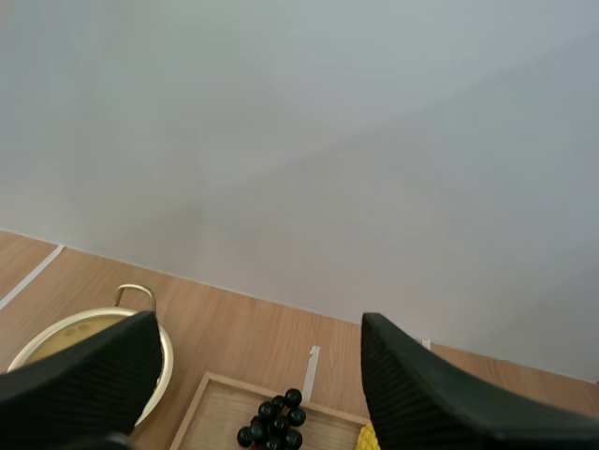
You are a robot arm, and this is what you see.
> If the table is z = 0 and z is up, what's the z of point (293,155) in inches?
10.3
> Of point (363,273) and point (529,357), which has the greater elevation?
point (363,273)
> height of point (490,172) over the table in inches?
11.5
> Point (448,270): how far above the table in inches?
5.8
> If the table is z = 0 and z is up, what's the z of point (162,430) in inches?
0.0
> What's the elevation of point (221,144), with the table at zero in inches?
10.1
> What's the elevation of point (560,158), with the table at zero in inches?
12.6
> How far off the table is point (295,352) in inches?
0.0
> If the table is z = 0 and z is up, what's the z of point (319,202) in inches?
8.1
